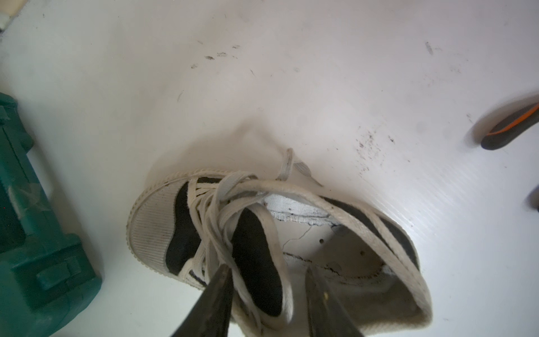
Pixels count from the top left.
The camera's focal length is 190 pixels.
**From the wrist camera view, how far is the shoe at (210,218) from the fingertips (cm)?**
approx. 4.3 cm

